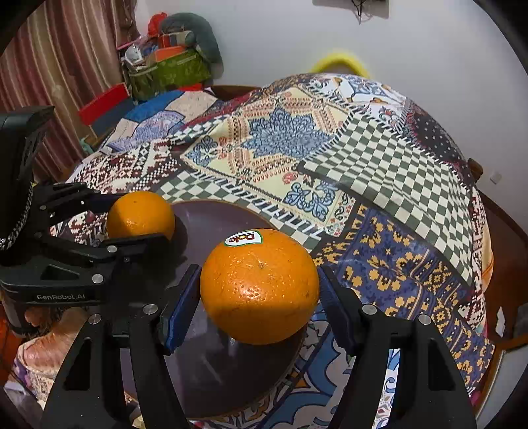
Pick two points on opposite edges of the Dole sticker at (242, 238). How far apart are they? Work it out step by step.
True size ≈ 1.9 cm
Edge pixels: (225, 241), (261, 235)
Apparent size = √((261 − 225)² + (241 − 235)²) = 36 px
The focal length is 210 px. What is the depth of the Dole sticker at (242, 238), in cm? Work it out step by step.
Distance = focal length × true size ÷ apparent size = 210 × 1.9 ÷ 36 = 11.1 cm
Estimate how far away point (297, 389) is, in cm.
10.2
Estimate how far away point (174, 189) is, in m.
0.249
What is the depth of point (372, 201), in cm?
19.5
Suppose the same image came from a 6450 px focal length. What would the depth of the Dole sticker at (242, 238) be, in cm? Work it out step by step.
Distance = focal length × true size ÷ apparent size = 6450 × 1.9 ÷ 36 = 340.4 cm
